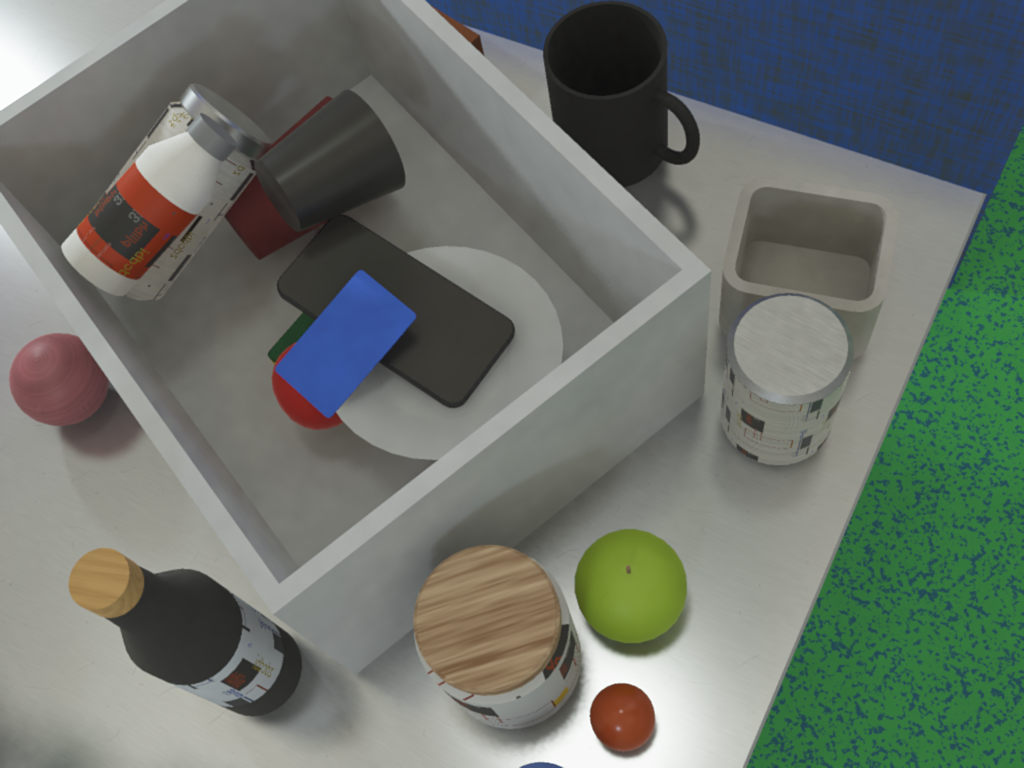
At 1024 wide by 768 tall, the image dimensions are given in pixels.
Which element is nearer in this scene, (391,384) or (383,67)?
(391,384)

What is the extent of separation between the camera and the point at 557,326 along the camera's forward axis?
74.4cm

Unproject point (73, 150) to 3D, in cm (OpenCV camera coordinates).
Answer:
(-30.6, -16.3, 80.5)

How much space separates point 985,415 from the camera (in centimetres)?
144.5

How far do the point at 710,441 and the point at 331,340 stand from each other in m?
0.262

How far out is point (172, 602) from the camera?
59.1 centimetres

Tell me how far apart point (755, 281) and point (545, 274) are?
0.151 meters

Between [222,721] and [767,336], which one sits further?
[222,721]

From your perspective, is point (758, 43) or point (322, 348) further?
point (758, 43)

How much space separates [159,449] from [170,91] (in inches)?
12.18

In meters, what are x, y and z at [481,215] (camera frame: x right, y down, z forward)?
(-0.023, -0.128, 0.875)

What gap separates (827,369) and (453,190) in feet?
1.128

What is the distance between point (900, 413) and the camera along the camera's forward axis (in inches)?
57.48

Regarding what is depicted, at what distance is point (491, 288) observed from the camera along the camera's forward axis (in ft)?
2.529

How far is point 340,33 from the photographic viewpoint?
89.0 centimetres

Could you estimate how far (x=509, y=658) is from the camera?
617 millimetres

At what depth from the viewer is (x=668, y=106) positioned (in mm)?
789
